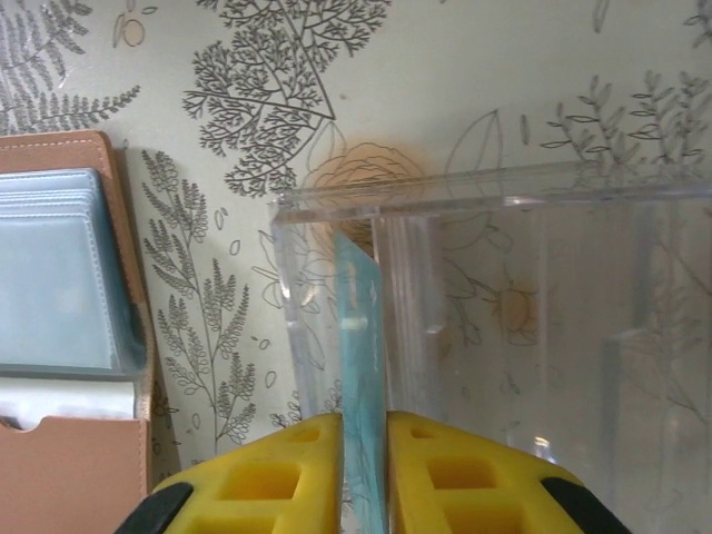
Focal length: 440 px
Is point (634, 197) out past 20 centimeters from the camera?
[A] No
[B] Yes

A

What's the camera depth reading for point (594, 363)?
[A] 13.1 centimeters
[B] 6.8 centimeters
[C] 1.9 centimeters
[D] 3.6 centimeters

A

What is the depth value of point (535, 45)?
[A] 11.3 centimeters
[B] 6.7 centimeters

A

depth check: point (666, 176) vs point (42, 17), which is farther
[A] point (666, 176)
[B] point (42, 17)

B

How much farther than point (247, 452) is point (315, 185) from the camera?
[A] 6.1 centimeters
[B] 11.0 centimeters

A

what is distance between point (535, 45) and point (666, 176)
[A] 2.7 centimeters
[B] 9.1 centimeters
[C] 16.8 centimeters
[D] 5.0 centimeters

D

